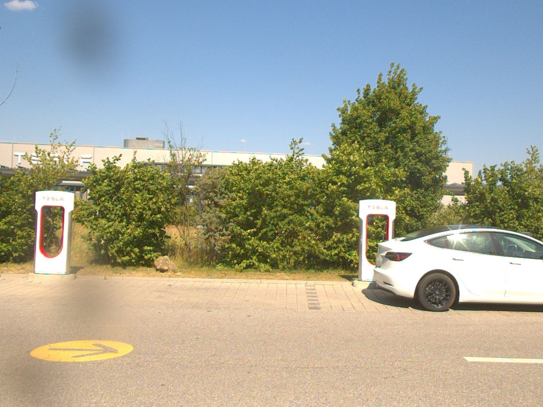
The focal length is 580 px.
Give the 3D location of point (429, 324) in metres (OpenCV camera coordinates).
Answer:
(2.31, 1.69, 8.35)

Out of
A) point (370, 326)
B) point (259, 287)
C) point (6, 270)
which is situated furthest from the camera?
point (6, 270)

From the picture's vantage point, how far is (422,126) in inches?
684

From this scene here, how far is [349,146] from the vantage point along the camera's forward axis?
14.7 metres

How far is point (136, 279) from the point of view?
41.5 feet

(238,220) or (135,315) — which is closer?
(135,315)

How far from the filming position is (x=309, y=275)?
13.8 m

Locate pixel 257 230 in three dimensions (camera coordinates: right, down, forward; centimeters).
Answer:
(-35, 65, 1485)

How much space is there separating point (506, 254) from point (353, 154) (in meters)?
5.72

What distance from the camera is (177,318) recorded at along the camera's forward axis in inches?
341

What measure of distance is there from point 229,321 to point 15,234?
873 cm

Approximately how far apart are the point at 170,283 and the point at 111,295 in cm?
173

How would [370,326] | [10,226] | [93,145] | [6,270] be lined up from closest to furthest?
[370,326], [6,270], [10,226], [93,145]

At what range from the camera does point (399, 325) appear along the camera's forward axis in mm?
8301

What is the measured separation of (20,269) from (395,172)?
9.35 metres

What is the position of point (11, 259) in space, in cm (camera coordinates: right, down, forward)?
(-668, 137, 1522)

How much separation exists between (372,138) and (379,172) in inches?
103

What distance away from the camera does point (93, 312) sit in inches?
352

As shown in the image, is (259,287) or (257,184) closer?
(259,287)

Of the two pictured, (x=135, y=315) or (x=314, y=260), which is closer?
(x=135, y=315)

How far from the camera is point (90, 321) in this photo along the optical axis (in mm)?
8177

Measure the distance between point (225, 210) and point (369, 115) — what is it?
18.4 ft

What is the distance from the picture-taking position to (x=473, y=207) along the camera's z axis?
14811 millimetres
